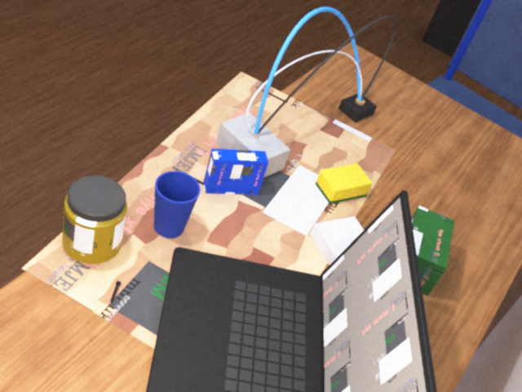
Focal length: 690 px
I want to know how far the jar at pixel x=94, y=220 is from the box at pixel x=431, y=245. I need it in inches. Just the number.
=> 21.1
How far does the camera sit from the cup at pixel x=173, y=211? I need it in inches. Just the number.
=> 41.0
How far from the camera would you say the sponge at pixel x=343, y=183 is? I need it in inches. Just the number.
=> 48.8
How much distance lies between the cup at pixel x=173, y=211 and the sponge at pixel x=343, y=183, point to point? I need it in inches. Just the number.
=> 13.6
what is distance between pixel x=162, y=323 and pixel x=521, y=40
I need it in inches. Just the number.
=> 72.6
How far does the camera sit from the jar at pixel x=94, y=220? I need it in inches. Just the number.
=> 37.6
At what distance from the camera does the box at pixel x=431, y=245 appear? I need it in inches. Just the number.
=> 44.2
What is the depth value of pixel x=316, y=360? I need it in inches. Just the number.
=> 38.7
